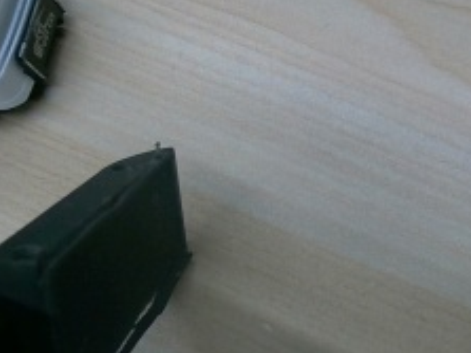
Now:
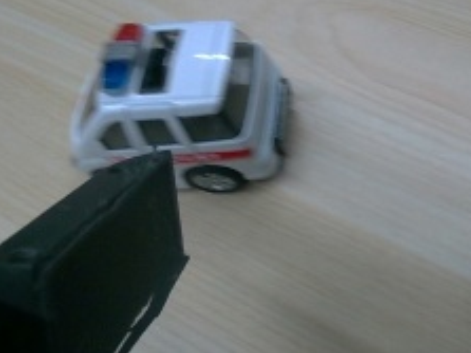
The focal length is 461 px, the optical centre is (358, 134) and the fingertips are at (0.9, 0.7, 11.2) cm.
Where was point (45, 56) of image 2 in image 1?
out of view
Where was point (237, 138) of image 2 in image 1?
out of view
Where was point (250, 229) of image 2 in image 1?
out of view
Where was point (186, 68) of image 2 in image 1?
out of view
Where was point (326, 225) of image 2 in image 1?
[89, 162]
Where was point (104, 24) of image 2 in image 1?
out of view
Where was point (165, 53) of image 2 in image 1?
out of view
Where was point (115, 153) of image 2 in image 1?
out of view
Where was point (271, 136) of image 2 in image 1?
[13, 54]
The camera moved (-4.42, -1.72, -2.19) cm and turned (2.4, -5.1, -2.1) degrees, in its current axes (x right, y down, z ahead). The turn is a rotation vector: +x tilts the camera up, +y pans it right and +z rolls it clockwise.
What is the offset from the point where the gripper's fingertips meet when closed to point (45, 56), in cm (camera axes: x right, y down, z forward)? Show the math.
Match in image 1: out of view, so can't triangulate
Depth ≈ 17.5 cm
Right of the camera = (x − centre x) × depth / focal length = (45 − 358) × 17.5 / 461 = -11.9 cm
Down from the camera = (y − centre y) × depth / focal length = (56 − 134) × 17.5 / 461 = -3.0 cm
Offset = (right, down, depth) − fingertips = (-11.9, -3.0, 17.5) − (0.9, 0.7, 11.2) = (-12.8, -3.7, 6.3) cm
Between the fingers? no
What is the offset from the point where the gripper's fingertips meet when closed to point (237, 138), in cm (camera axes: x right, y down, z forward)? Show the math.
Match in image 1: out of view, so can't triangulate
Depth ≈ 12.4 cm
Right of the camera = (x − centre x) × depth / focal length = (237 − 358) × 12.4 / 461 = -3.3 cm
Down from the camera = (y − centre y) × depth / focal length = (138 − 134) × 12.4 / 461 = 0.1 cm
Offset = (right, down, depth) − fingertips = (-3.3, 0.1, 12.4) − (0.9, 0.7, 11.2) = (-4.2, -0.6, 1.2) cm
Between the fingers? maybe
